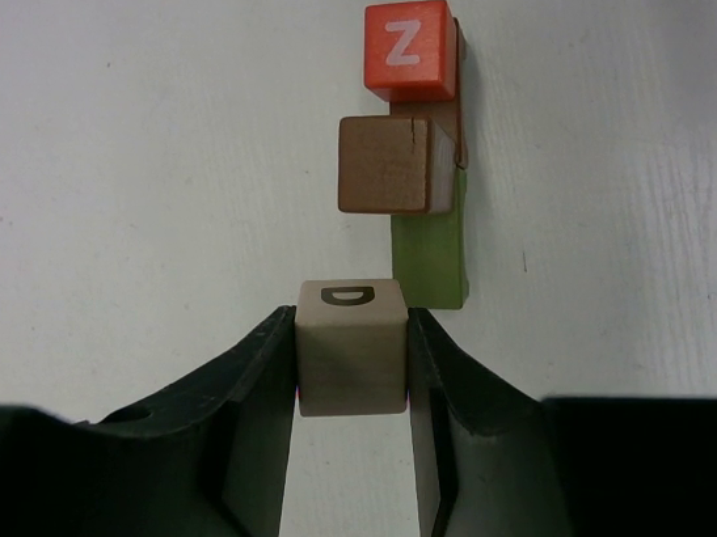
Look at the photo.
[INFO] the red cube at column 406, row 49 range from camera (inches): 7.2
[INFO] lens-to-tan cube at column 350, row 356 distance (inches): 5.1
[INFO] camera depth of the olive flat block at column 429, row 258 (inches): 8.7
[INFO] the brown cube at column 388, row 164 z-depth (inches): 6.2
[INFO] the spot at column 268, row 451 camera range (inches): 4.0
[INFO] depth of the brown plank at column 459, row 88 (inches): 8.2
[INFO] depth gap the spot at column 63, row 195 vs the spot at column 483, row 351 (inches): 2.4
[INFO] measured depth of the spot at column 194, row 169 (inches): 11.2
